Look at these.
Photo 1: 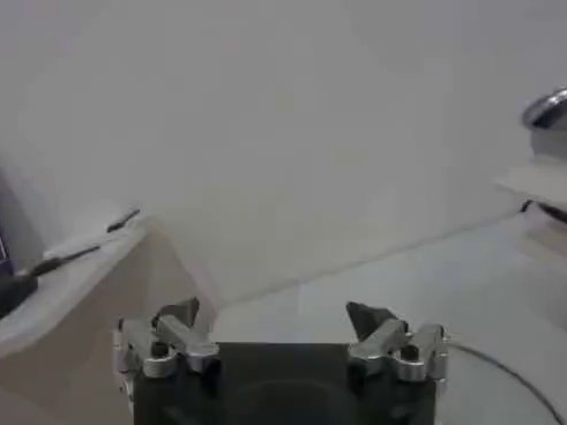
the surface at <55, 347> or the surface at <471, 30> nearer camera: The surface at <471, 30>.
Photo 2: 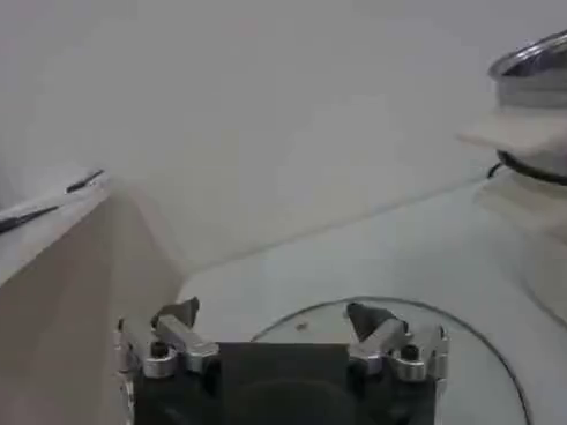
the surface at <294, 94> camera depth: 0.599 metres.
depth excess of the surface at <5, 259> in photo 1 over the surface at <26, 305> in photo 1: 0.185 metres.
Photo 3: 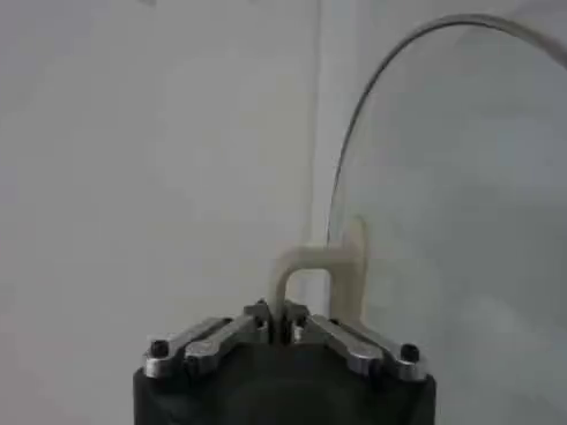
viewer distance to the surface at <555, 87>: 0.179 metres.
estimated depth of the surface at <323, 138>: 0.537 metres.
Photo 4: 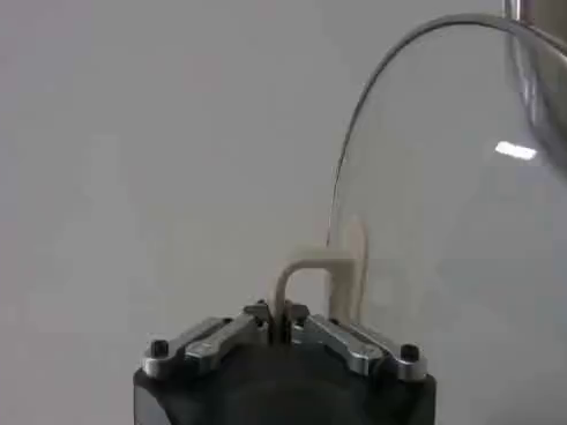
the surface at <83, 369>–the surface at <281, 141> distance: 0.652 metres.
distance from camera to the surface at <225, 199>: 0.614 metres.
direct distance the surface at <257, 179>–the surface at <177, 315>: 0.306 metres.
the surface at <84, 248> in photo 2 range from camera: 0.685 metres.
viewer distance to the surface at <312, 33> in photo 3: 0.531 metres.
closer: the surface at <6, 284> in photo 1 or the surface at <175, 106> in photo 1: The surface at <6, 284> in photo 1.
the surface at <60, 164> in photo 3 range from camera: 0.510 metres.
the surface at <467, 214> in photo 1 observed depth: 0.654 metres.
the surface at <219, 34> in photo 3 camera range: 0.509 metres.
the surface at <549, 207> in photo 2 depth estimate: 0.282 metres.
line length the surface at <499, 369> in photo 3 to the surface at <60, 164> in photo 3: 0.543 metres.
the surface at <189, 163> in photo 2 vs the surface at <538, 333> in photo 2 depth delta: 0.284 metres.
